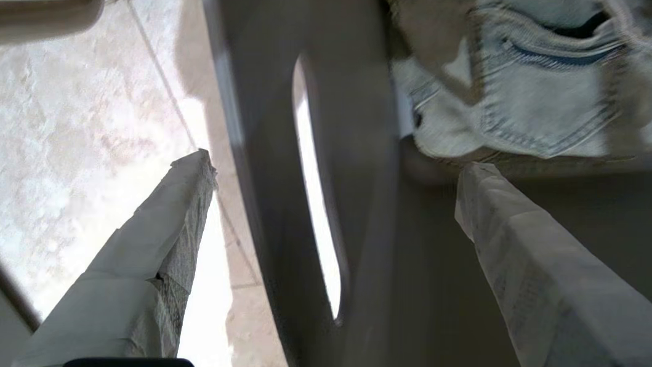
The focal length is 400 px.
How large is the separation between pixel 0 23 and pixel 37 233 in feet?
1.35

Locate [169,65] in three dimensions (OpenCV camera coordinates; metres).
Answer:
(-0.167, -0.125, 0.413)

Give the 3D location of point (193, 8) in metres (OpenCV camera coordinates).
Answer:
(-0.133, -0.174, 0.388)

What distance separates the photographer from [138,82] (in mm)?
426

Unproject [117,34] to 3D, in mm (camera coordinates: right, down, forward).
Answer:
(-222, -158, 409)

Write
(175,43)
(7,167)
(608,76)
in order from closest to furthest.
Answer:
(608,76)
(175,43)
(7,167)

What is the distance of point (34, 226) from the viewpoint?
0.54 meters

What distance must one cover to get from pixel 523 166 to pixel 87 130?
466 mm

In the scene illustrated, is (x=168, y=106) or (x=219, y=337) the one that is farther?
(x=219, y=337)

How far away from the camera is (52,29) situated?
278 mm

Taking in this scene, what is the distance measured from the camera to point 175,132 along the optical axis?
44.1cm

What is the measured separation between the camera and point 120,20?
1.319ft

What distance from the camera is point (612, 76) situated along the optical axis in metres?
0.26

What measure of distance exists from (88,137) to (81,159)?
0.113 ft

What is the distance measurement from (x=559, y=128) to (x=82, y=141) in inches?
19.39

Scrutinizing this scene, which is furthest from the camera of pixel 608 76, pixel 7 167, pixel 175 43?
pixel 7 167

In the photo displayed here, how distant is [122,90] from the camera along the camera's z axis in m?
0.43

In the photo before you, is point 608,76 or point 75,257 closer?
point 608,76

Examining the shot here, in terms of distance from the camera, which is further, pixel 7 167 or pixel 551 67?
pixel 7 167

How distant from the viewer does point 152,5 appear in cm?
39.2

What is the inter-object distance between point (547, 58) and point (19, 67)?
53.4 centimetres

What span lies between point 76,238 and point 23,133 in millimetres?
154

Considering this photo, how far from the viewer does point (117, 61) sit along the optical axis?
42.0cm
